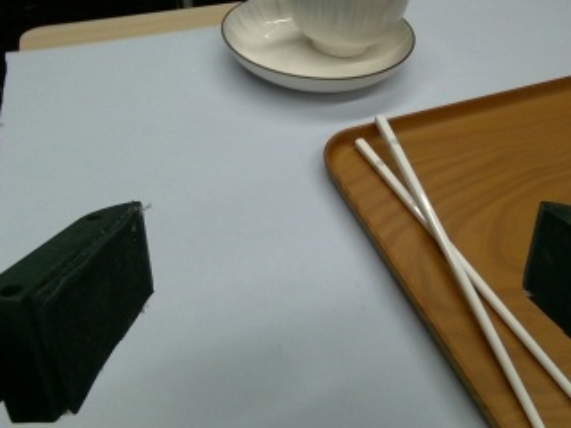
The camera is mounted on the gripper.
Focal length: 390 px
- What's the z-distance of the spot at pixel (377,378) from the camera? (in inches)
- The spot at pixel (377,378) sits about 7.4 in away.
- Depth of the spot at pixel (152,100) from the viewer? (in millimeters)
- Looks like 335 mm.
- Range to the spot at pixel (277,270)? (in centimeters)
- I'd say 22.8 cm.
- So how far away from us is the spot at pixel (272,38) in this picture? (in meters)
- Close to 0.393 m.
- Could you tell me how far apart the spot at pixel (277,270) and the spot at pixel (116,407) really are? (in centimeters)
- I'd say 10.3 cm.
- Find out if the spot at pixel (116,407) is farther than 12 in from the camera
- No.
